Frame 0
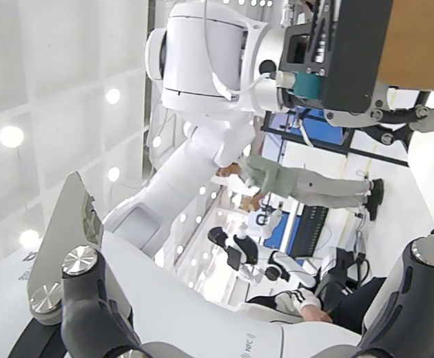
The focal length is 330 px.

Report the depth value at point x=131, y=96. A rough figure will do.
475 cm
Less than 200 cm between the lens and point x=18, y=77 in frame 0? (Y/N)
N
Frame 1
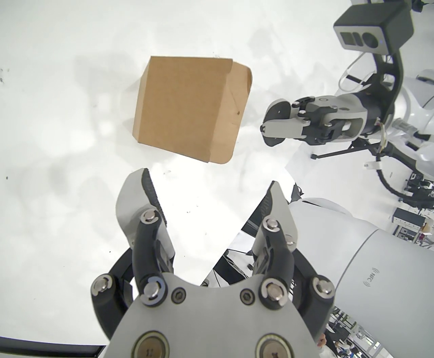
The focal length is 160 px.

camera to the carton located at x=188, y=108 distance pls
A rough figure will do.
14 cm
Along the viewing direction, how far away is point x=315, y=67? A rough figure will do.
35 cm
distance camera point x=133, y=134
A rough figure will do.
19 cm
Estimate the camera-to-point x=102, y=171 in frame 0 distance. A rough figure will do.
463 cm
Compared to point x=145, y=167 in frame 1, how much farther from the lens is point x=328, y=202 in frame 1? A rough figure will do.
20 cm
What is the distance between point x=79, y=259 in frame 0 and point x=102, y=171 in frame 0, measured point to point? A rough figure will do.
478 cm
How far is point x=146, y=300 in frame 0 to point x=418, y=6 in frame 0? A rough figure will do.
44 cm
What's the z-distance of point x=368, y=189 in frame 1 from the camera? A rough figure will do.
289 cm
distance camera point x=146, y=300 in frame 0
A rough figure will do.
45 cm
